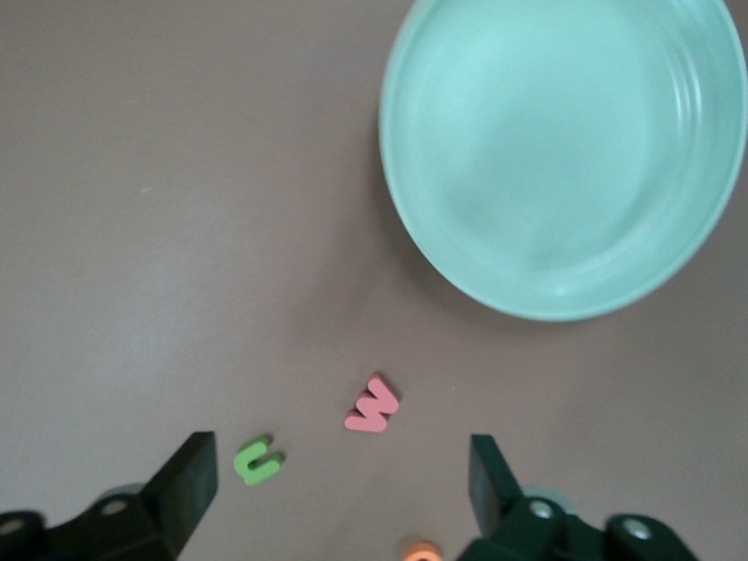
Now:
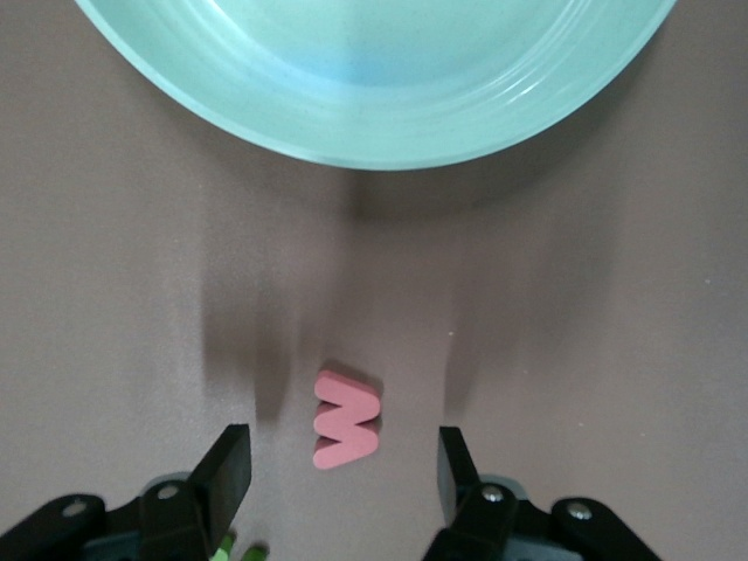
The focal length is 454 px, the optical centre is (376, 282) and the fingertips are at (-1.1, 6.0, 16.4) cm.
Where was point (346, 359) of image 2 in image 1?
[392, 375]
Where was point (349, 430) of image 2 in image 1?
[374, 413]
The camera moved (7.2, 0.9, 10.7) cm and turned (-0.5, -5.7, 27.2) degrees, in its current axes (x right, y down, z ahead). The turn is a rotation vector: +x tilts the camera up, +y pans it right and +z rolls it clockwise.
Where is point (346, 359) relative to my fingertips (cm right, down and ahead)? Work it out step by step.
Match in image 1: (392, 375)
Lens distortion: small
Corrected for the turn = (392, 375) rotated by (0.5, 5.7, -27.2) degrees = (476, 344)
Disparity in x = 476 - 346 = 130 px
Pixels from centre = 476 - 376 = 100 px
Depth = (focal length * move right - pixels from centre * move ahead) / disparity = (454 * 7.2 - 100 * 10.7) / 130 = (3268.8 - 1070) / 130 = 2198.8 / 130 = 16.9 cm
Right of the camera = (x - centre x) * depth / focal length = (346 - 376) * 16.9 / 454 = -1.1 cm
Down from the camera = (y - centre y) * depth / focal length = (359 - 282) * 16.9 / 454 = 2.9 cm
From the fingertips = (right, down, depth) - fingertips = (-1.1, 2.9, 16.9) - (-1.1, 6.0, 16.4) = (0.0, -3.1, 0.5) cm
Between the fingers? no
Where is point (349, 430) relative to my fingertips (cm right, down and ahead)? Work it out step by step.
Match in image 1: (374, 413)
Lens distortion: small
Corrected for the turn = (374, 413) rotated by (0.5, 5.7, -27.2) degrees = (477, 386)
Disparity in x = 477 - 349 = 128 px
Pixels from centre = 477 - 376 = 101 px
Depth = (focal length * move right - pixels from centre * move ahead) / disparity = (454 * 7.2 - 101 * 10.7) / 128 = (3268.8 - 1080.7) / 128 = 2188.1 / 128 = 17.1 cm
Right of the camera = (x - centre x) * depth / focal length = (349 - 376) * 17.1 / 454 = -1.0 cm
Down from the camera = (y - centre y) * depth / focal length = (430 - 282) * 17.1 / 454 = 5.6 cm
From the fingertips = (right, down, depth) - fingertips = (-1.0, 5.6, 17.1) - (-1.1, 6.0, 16.4) = (0.1, -0.4, 0.7) cm
Between the fingers? maybe
